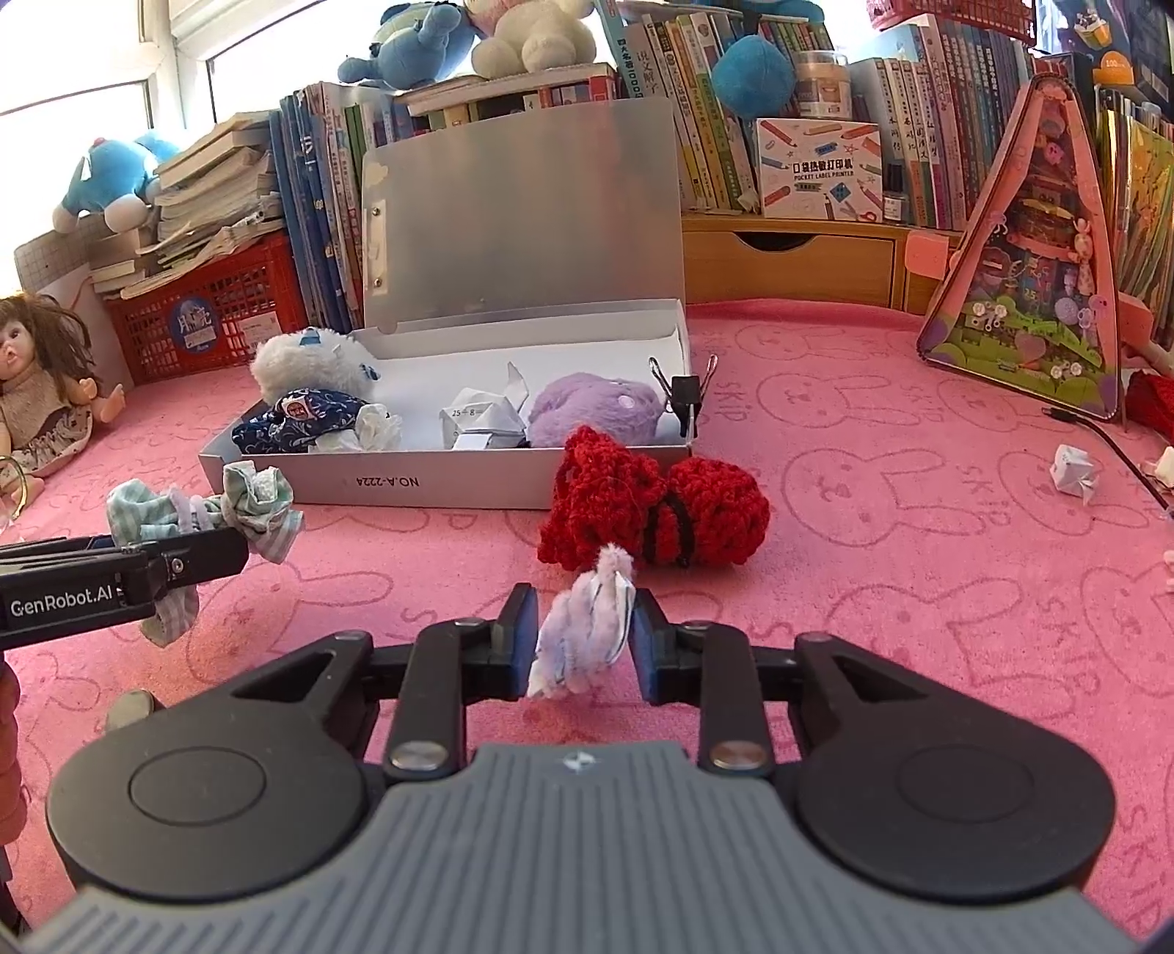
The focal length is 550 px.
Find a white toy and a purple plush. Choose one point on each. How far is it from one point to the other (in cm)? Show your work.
White toy: pixel (536, 34), depth ≈ 41.4 cm
Purple plush: pixel (621, 409), depth ≈ 26.5 cm
Difference across the image ≈ 40.4 cm
Depth difference = 41.4 - 26.5 = 14.9 cm
Total distance = √(difference across the image² + depth difference²) = √(40.4² + 14.9²) = 43.1 cm
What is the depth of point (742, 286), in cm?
46.3
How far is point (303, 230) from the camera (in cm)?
49.0
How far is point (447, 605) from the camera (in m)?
0.21
